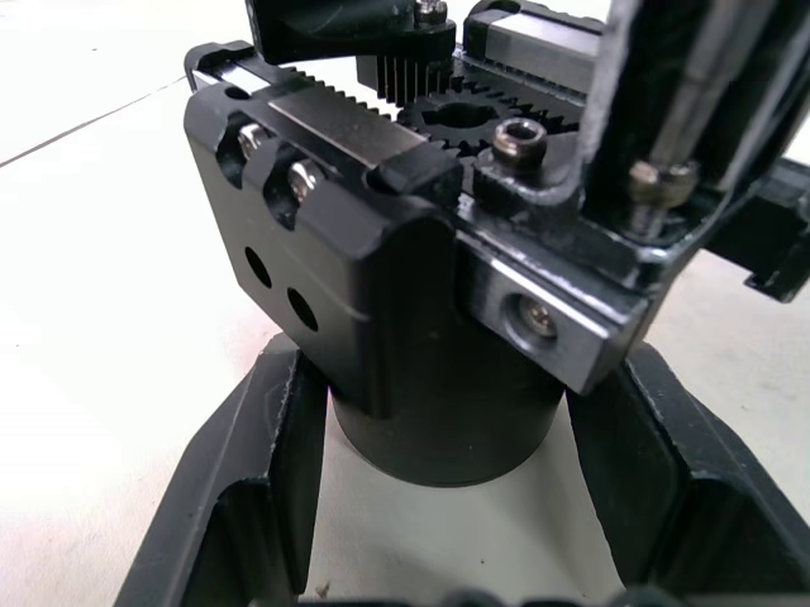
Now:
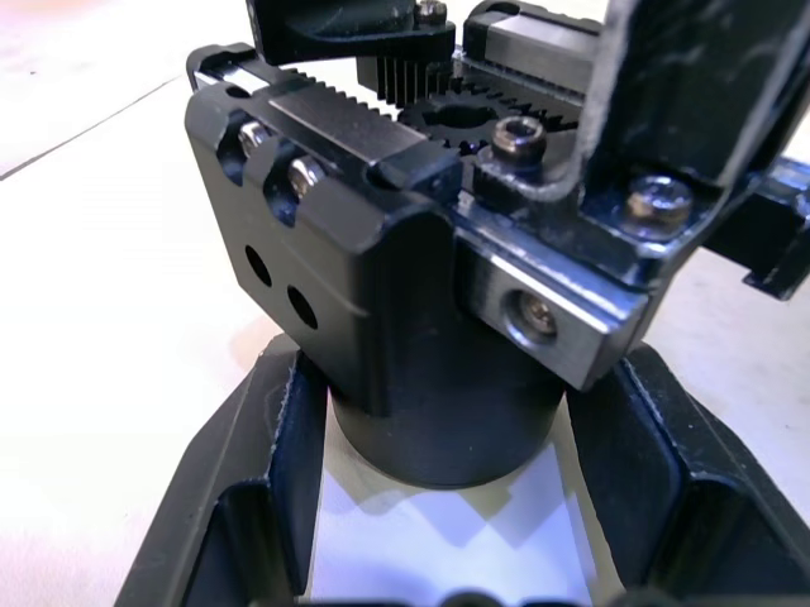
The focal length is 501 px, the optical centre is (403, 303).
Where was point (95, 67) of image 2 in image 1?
[129, 52]
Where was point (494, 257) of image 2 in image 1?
[494, 260]
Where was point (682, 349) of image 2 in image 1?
[693, 367]
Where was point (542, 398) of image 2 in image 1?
on the gripper
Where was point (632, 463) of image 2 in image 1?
on the gripper
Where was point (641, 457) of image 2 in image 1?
on the gripper
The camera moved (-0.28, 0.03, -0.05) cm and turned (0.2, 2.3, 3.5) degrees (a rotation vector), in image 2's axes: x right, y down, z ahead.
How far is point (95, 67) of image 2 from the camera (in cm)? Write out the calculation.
In image 1: (129, 52)
Lens distortion: small
With the camera's turn undone = (129, 52) rotated by (-0.2, -2.3, -3.5) degrees = (88, 66)
Parallax in x = 88 - 95 = -7 px, too small to triangulate
Estimated depth ≈ 22.9 cm
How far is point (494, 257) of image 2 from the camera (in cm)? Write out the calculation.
In image 1: (494, 260)
Lens distortion: small
With the camera's turn undone = (494, 260) rotated by (-0.2, -2.3, -3.5) degrees = (471, 257)
Parallax in x = 471 - 494 = -23 px
Pixels from centre = 471 - 403 = 68 px
Depth = (focal length × move right - pixels from centre × move ahead) / parallax = (501 × (-0.28) - 68 × (-0.05)) / (-23) = (-140.28 - (-3.4)) / (-23) = -136.88 / (-23) = 6.0 cm
